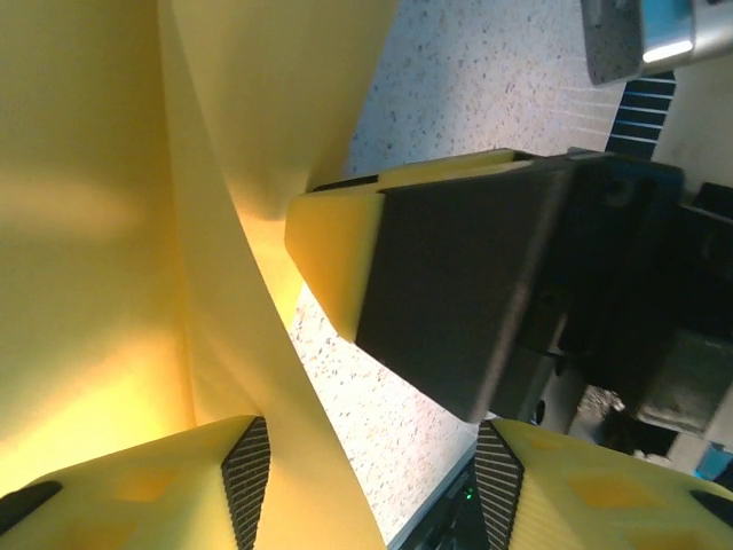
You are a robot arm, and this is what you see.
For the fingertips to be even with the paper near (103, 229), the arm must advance 1.7 centimeters.
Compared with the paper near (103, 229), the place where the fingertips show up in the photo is lower.
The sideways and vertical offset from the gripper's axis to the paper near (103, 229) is 5.5 centimeters to the left and 4.0 centimeters up.
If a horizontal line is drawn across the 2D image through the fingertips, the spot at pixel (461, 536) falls below it.
